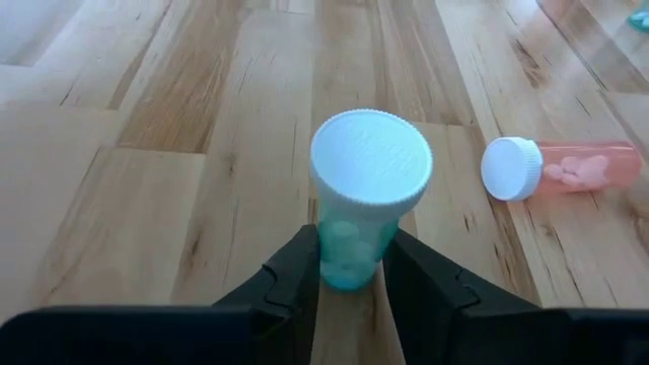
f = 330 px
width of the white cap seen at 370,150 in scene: 2.5 cm
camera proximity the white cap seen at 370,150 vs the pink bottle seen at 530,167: The white cap
